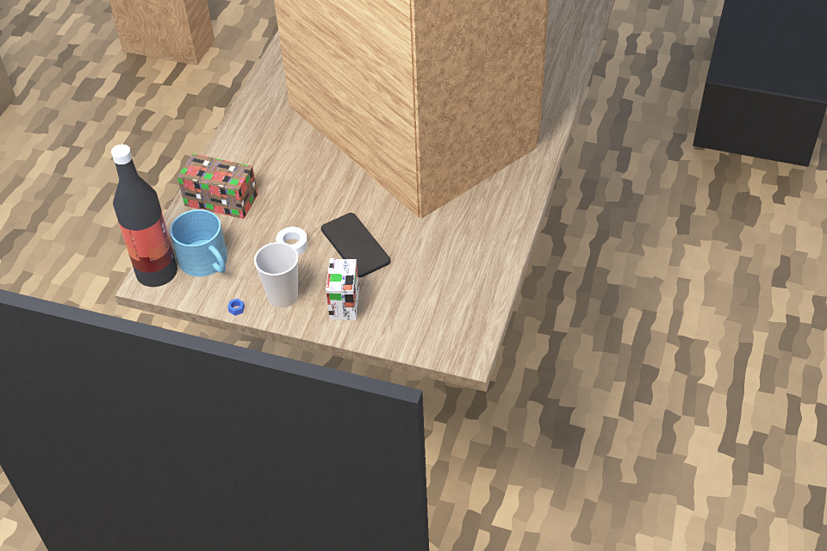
depth of pixel (537, 213)
Give it in m.
Answer:
2.22m.
How far apart are the box @ (342, 289) and the cup @ (278, 273) in real space, point to point in m?
Answer:
0.15m.
What is the depth value of the mug @ (196, 233) in m?
Answer:
2.18m.
depth of the box @ (342, 289)
Give it in m.
Answer:
2.00m.
